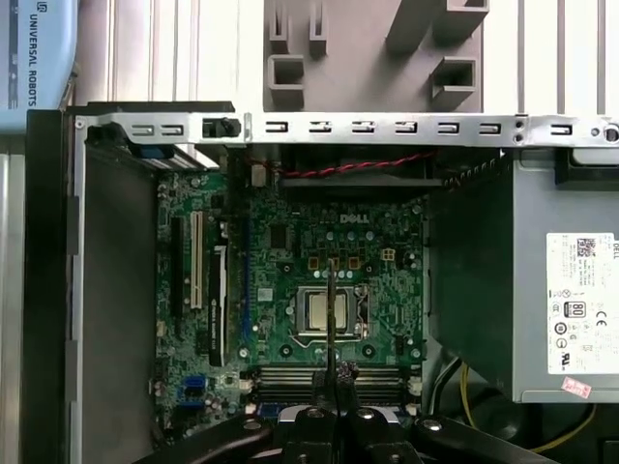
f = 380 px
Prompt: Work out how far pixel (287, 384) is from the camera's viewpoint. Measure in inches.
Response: about 13.7 inches

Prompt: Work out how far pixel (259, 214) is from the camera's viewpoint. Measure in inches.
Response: about 13.8 inches

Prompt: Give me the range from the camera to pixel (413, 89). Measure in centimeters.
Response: about 36.1 centimeters

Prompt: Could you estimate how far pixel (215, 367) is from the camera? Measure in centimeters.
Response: about 34.8 centimeters

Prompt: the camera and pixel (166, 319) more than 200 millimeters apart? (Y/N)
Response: Y

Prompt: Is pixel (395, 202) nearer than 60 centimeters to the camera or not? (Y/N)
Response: Y

